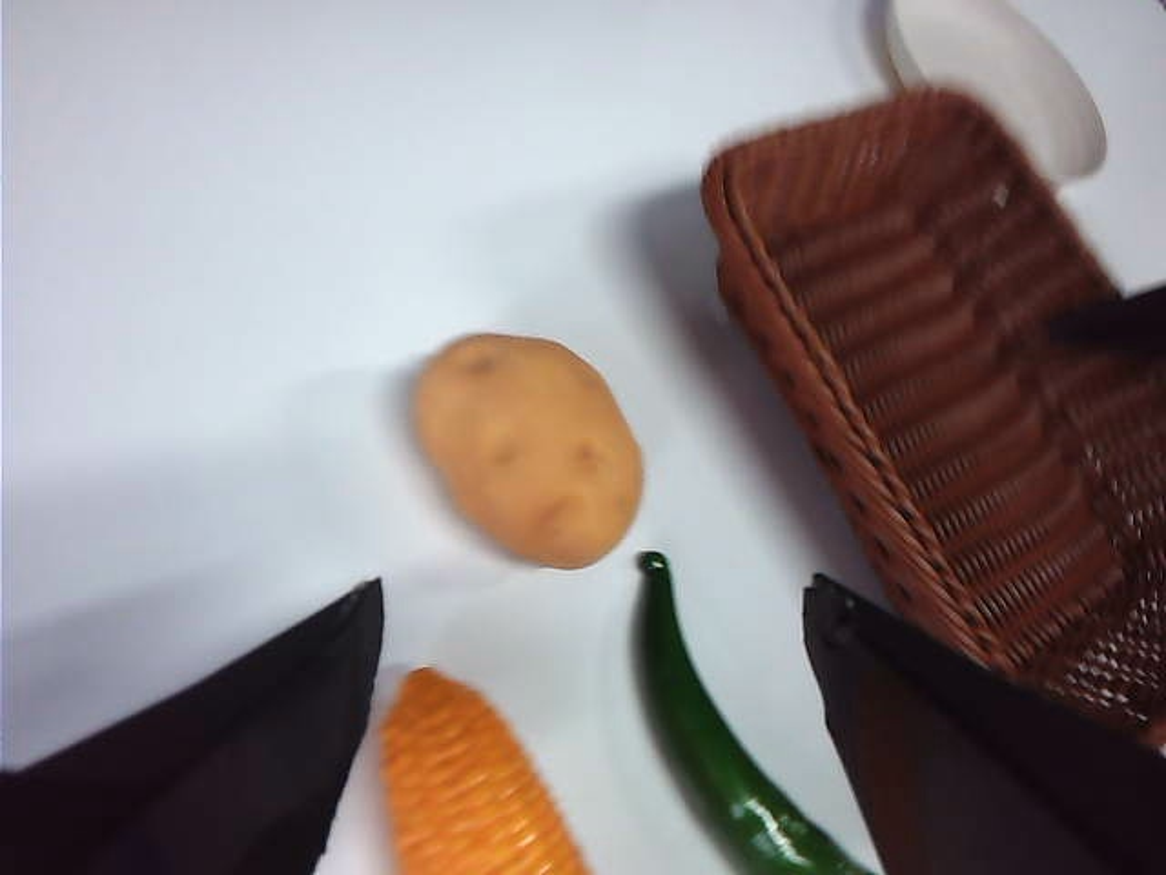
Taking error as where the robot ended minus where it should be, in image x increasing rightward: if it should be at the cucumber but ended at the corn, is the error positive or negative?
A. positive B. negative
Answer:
B. negative
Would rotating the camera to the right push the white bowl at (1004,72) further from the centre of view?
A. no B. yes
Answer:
A. no
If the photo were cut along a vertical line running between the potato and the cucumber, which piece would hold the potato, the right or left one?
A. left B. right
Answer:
A. left
